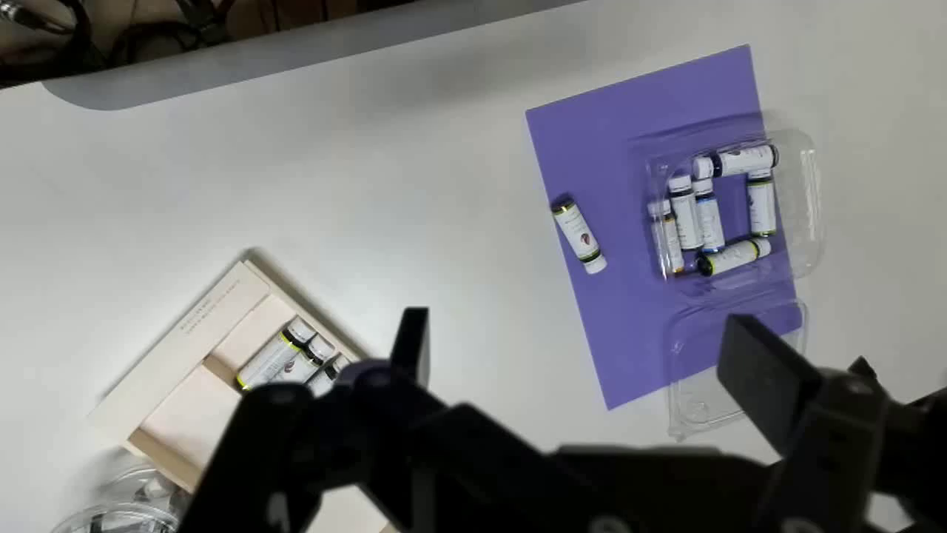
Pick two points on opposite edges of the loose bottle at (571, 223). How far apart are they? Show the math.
Actual span ≈ 8.6 cm
Opposite edges: (557, 197), (598, 271)
Span in pixels = sqrt((598 - 557)^2 + (271 - 197)^2) = 85 px
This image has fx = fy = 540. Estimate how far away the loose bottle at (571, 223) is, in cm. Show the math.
Depth = focal length * actual span / span in pixels = 540 * 8.6 / 85 = 54.6 cm
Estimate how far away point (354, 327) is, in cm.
51.1
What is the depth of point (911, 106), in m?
0.631
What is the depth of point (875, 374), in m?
0.672
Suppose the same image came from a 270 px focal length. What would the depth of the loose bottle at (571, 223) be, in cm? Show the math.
Depth = focal length * actual span / span in pixels = 270 * 8.6 / 85 = 27.3 cm
